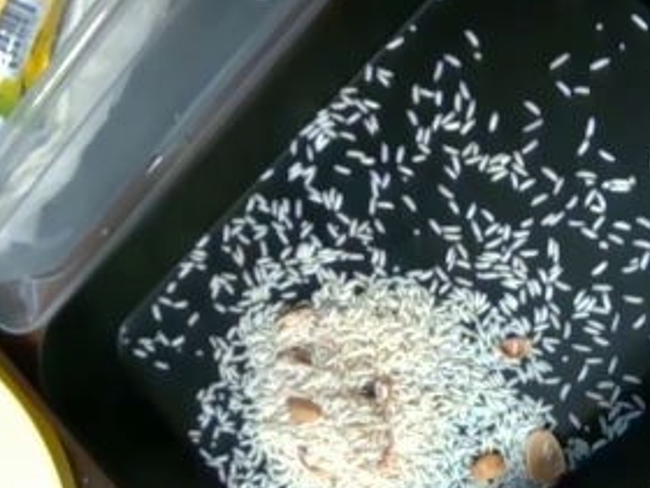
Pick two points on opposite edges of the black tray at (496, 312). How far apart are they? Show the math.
Real size ≈ 20.4 cm
Edges: (279, 66), (649, 486)
Size in pixels = √((649 - 279)² + (486 - 66)²) = 560 px
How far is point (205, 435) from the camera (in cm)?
32.4
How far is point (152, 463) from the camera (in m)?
0.325
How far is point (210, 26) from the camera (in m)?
0.275
